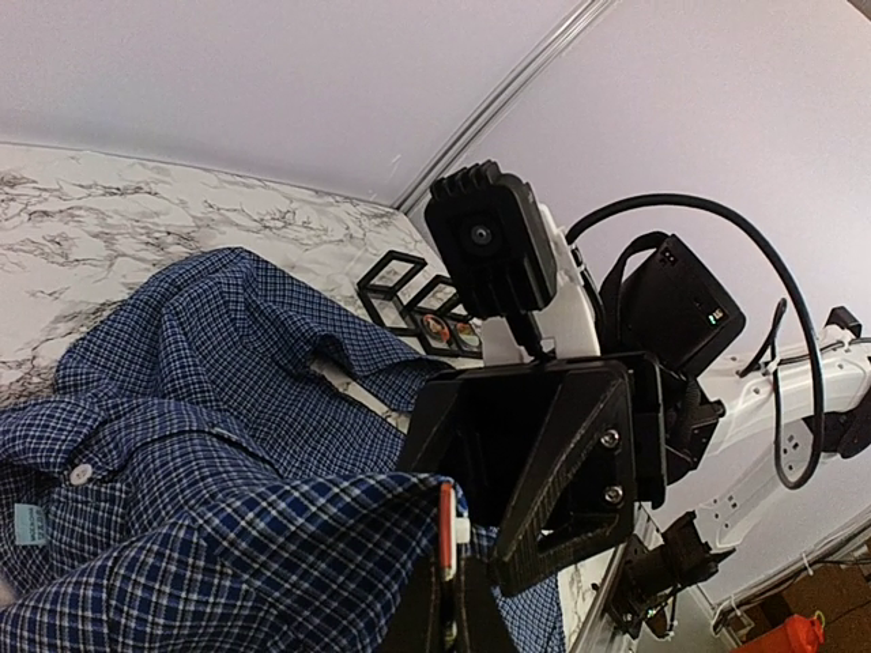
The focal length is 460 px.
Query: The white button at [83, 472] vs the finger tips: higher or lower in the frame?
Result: In the frame, the white button at [83, 472] appears higher than the finger tips.
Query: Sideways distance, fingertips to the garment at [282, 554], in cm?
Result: 4.8 cm left.
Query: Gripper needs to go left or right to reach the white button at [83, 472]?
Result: That's left.
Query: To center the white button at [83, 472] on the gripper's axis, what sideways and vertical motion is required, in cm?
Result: Go 18.4 cm left and 4.9 cm down.
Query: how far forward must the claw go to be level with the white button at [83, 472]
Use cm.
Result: 6.8 cm.
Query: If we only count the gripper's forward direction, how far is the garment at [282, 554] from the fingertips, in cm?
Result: The garment at [282, 554] is 1.8 cm ahead.
